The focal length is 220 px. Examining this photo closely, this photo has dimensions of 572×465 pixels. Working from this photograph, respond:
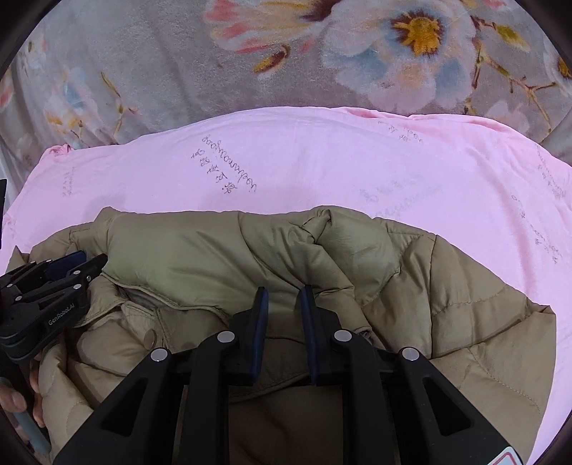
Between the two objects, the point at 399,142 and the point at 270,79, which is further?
the point at 270,79

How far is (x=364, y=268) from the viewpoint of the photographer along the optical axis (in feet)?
0.335

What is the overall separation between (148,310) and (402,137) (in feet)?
0.942

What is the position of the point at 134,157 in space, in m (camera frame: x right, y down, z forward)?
(-0.230, -0.123, 0.256)

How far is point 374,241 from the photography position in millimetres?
105

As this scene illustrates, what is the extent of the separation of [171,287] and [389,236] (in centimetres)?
12.1

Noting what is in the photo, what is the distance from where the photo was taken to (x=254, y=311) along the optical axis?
0.090 m

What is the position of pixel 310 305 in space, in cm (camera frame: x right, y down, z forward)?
(1.0, 2.8, 9.2)

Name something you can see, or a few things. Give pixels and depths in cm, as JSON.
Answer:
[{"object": "pink sheet", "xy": [358, 160], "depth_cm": 17.7}]

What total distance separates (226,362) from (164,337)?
60 mm

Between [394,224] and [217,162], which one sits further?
[217,162]

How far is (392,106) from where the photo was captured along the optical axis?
244mm

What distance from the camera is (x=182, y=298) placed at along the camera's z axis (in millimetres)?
104

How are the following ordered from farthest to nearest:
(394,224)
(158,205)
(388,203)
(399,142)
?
(399,142) > (158,205) > (388,203) > (394,224)

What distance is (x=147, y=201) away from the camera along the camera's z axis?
18.7 cm

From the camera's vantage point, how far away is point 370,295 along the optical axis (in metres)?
0.101

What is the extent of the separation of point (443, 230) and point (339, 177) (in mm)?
90

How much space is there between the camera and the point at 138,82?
0.218 m
